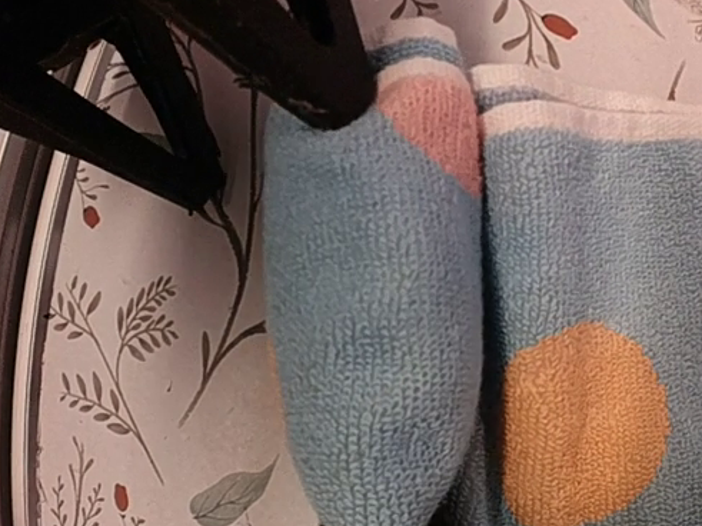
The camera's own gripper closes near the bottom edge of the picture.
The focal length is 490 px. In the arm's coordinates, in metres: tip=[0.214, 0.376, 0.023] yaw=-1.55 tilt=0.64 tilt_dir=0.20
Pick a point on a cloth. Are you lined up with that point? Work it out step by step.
Cloth: at (568, 338)
Going straight down, the gripper lands at: (396, 494)
Gap right in the image ≈ 0.037 m
Gap up in the image ≈ 0.036 m
Image right, in the arm's axes = (cos(yaw), sin(yaw)) = (cos(-1.55), sin(-1.55)) = (0.021, -1.000)
Image up, in the arm's axes = (-sin(yaw), cos(yaw)) = (1.000, 0.021)
Move = gap right × image right + gap up × image up = 0.037 × (0.021, -1.000) + 0.036 × (1.000, 0.021) = (0.037, -0.036) m
New position = tip + move = (0.214, 0.376) + (0.037, -0.036) = (0.251, 0.340) m
Distance to move = √(0.037² + (-0.036)²) = 0.052 m
Lined up (within 0.02 m)? 0.052 ≥ 0.02, so no
